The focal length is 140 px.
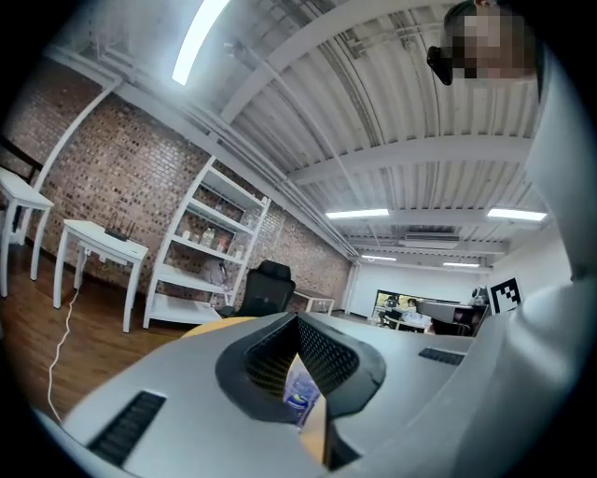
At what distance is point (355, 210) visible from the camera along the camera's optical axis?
2189mm

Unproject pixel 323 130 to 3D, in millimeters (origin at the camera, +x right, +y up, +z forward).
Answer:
(346, 1413, 1583)

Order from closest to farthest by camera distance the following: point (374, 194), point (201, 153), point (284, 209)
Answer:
point (201, 153) < point (374, 194) < point (284, 209)

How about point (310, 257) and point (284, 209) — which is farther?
point (310, 257)

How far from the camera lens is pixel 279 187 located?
249.7 cm

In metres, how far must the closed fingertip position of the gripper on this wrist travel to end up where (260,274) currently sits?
1.274

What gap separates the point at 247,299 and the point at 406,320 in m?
2.144

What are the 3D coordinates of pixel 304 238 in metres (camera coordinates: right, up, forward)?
(0.188, -0.024, 3.457)

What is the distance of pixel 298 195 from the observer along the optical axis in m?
2.670

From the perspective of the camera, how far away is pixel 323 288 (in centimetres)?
423.7

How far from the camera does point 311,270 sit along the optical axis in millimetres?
3722

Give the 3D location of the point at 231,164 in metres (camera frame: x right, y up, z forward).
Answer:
(-1.053, 1.181, 2.028)

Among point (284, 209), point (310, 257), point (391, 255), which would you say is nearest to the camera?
point (284, 209)

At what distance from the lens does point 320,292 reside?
4117 millimetres

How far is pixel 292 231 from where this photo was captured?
3.138 meters

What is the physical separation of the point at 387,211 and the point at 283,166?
6.450 ft

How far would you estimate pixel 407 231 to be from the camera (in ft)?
10.441

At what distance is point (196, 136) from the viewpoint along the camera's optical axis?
155.0 centimetres

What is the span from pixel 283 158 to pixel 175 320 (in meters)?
2.738

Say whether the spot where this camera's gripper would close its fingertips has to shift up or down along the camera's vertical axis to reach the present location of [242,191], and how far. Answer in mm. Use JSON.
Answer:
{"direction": "up", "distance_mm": 600}

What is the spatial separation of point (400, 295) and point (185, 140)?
7.026 metres

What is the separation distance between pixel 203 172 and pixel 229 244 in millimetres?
1170

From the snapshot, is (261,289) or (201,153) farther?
(201,153)

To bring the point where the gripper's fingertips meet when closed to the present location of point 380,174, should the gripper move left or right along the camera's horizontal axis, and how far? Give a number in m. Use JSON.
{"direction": "right", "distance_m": 1.306}

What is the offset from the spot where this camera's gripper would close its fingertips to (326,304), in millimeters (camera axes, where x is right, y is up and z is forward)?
(1019, -2247, 4399)

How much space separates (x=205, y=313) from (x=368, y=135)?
3028 millimetres
